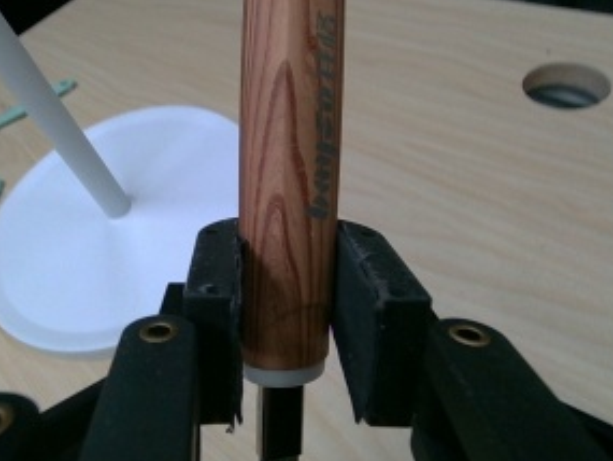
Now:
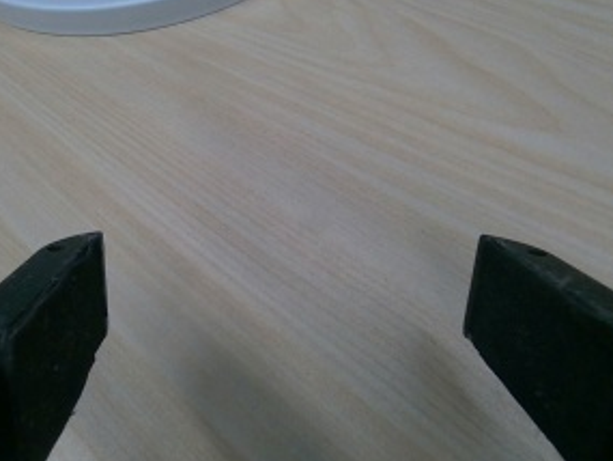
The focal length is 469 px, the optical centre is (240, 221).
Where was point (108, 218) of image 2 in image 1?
out of view
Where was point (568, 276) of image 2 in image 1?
on the gripper
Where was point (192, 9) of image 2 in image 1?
hidden
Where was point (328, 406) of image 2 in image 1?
out of view
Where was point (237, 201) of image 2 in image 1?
out of view
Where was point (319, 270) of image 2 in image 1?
out of view
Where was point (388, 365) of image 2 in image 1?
out of view
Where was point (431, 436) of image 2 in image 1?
out of view
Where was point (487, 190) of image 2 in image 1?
out of view
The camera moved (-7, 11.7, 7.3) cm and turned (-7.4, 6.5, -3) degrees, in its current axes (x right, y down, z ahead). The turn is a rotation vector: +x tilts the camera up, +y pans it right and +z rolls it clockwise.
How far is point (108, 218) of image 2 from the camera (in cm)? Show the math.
Match in image 1: out of view, so can't triangulate
Depth ≈ 14.6 cm
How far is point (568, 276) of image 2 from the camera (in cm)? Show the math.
Match in image 1: it moves with the camera, so can't triangulate
Depth ≈ 6.9 cm
